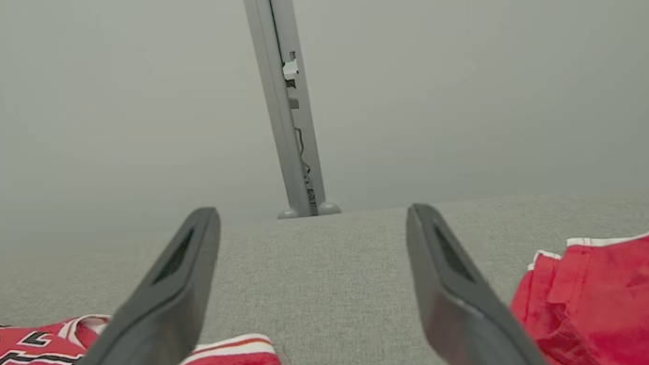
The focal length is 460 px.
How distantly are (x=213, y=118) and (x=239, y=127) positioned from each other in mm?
43

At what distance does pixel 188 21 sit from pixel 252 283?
46.0cm

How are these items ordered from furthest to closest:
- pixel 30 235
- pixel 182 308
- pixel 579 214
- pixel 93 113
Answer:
pixel 30 235 → pixel 93 113 → pixel 579 214 → pixel 182 308

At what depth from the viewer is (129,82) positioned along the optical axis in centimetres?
71.4

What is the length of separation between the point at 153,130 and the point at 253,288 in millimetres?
464

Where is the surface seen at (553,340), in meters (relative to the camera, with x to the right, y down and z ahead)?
(0.116, 0.079, 0.246)

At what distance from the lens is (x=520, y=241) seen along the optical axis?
387 mm

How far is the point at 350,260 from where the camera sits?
1.296 feet

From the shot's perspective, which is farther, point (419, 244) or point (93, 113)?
point (93, 113)

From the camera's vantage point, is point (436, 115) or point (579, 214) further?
point (436, 115)

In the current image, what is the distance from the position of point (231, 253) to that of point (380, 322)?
172 mm

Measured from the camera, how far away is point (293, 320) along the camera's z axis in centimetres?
33.1

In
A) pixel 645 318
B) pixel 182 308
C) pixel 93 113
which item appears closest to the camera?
pixel 182 308

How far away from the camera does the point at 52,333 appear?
0.314 meters

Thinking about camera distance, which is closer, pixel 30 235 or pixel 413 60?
pixel 413 60

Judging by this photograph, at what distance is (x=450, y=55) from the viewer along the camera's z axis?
680mm

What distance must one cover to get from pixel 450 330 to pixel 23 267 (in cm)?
52.7

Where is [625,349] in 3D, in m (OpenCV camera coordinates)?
(0.149, 0.082, 0.241)

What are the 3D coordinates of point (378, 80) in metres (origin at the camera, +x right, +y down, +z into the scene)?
(0.083, -0.158, 0.706)

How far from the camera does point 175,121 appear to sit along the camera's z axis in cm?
74.0

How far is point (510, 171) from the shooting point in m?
0.755

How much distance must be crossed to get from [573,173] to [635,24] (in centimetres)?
23.5

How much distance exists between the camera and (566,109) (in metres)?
0.701
